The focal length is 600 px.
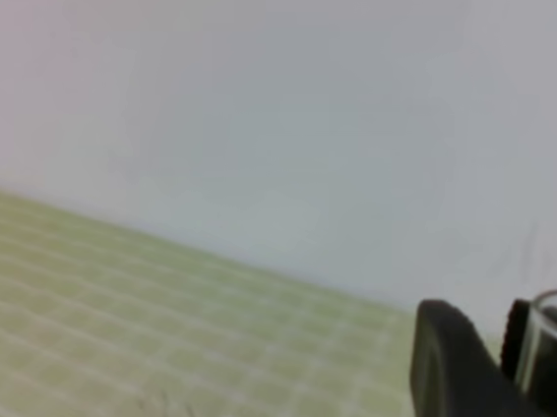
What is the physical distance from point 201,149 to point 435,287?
0.323 m

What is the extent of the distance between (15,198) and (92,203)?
0.151 m

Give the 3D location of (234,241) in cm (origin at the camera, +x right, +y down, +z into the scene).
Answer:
(-5.7, 4.3, 77.2)

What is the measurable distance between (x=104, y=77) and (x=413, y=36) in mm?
392

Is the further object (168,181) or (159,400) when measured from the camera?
(168,181)

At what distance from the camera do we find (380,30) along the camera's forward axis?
600 millimetres

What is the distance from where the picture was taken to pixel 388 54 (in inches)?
23.82

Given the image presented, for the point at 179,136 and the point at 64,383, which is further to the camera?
the point at 179,136

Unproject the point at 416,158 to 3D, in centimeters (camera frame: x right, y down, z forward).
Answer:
(14.4, -5.2, 63.4)

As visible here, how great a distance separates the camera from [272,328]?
2.102 feet

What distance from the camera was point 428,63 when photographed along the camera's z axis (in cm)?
59.3

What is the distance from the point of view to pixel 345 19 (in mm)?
609

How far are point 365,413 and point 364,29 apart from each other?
367 mm

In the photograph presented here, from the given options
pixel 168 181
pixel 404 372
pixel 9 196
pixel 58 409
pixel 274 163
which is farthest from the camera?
pixel 9 196

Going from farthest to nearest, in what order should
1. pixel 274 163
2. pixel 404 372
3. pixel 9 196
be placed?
pixel 9 196 → pixel 274 163 → pixel 404 372

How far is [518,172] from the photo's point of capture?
1.960ft

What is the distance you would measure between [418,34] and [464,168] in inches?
5.52

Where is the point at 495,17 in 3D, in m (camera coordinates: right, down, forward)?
(0.195, -0.172, 0.554)

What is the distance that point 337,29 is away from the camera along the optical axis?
61.6 centimetres

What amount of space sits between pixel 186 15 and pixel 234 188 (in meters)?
0.209

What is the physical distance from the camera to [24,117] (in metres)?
0.849

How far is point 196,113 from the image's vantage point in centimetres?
72.6

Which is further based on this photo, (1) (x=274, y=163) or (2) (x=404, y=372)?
(1) (x=274, y=163)
